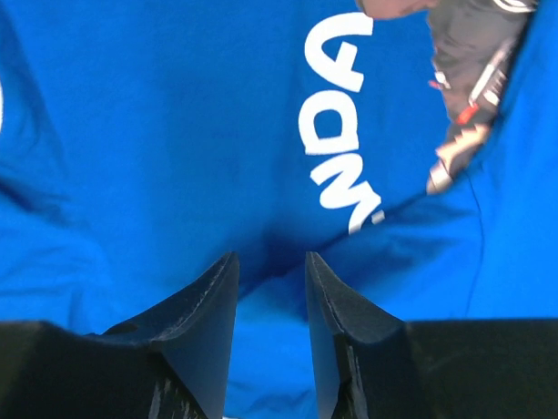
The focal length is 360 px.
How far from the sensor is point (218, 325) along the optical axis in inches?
4.08

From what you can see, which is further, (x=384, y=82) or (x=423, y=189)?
(x=423, y=189)

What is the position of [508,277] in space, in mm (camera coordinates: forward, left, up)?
(208, -136, -40)

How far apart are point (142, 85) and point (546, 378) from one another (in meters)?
0.167

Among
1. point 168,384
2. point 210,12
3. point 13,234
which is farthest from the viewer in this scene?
point 13,234

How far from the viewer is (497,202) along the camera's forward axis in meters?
0.177

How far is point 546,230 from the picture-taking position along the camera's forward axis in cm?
19.1

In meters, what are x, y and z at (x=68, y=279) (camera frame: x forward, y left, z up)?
(0.214, 0.126, -0.042)

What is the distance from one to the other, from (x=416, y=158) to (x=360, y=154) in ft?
0.092

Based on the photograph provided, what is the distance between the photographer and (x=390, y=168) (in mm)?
176

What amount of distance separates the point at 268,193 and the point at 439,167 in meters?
0.087

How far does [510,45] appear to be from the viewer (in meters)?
0.147

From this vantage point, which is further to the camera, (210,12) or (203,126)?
(203,126)

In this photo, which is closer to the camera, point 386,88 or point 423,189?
point 386,88

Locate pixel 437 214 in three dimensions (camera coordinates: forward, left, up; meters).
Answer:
(0.180, -0.081, -0.003)

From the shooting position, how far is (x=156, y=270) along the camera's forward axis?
211 mm

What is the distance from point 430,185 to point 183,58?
132mm

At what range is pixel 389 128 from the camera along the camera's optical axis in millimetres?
166

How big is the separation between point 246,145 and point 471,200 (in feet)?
0.377

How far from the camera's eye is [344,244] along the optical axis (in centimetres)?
19.1

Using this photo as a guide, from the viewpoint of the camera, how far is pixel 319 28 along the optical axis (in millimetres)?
145

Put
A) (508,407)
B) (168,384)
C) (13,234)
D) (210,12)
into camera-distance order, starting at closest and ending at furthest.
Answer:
1. (508,407)
2. (168,384)
3. (210,12)
4. (13,234)

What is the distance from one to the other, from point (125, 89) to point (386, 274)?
0.151m
